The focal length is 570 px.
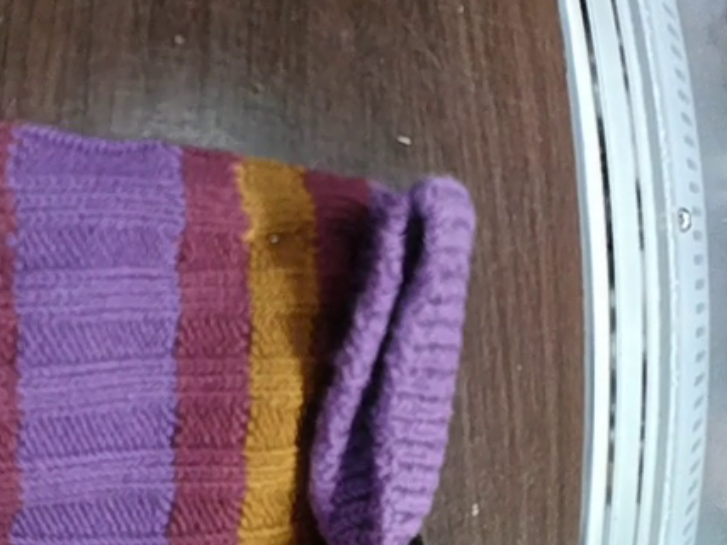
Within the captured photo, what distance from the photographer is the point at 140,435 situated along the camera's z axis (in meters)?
0.068

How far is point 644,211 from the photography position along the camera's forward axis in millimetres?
196

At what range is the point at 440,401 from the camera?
84 millimetres

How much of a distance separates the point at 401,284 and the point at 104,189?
4.3 cm

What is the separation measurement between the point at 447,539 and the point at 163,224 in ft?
0.302

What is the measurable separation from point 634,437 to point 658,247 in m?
0.073

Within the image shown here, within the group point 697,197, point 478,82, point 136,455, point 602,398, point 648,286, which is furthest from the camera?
point 697,197

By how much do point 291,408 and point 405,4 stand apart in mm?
86

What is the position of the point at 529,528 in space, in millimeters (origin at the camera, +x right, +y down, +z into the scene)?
(45, 70, 141)

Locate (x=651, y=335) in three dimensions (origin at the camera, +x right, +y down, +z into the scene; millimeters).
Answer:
(109, 24, 197)

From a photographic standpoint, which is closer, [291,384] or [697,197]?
[291,384]

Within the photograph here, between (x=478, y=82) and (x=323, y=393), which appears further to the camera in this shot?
(x=478, y=82)

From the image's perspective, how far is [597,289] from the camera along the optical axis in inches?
6.55

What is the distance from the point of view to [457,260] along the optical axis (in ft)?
0.284

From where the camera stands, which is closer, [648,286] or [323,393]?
[323,393]

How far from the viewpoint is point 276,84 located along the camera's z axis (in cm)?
9.2

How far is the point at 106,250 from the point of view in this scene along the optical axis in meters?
0.067

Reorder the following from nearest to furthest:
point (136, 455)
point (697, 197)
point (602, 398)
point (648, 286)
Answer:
point (136, 455)
point (602, 398)
point (648, 286)
point (697, 197)

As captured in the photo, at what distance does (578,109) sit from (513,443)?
0.335 feet

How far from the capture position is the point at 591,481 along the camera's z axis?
0.165 metres

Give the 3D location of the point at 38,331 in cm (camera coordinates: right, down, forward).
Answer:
(-3.9, 0.7, 6.1)

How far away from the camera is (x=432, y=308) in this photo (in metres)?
0.082

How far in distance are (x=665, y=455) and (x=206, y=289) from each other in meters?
0.204
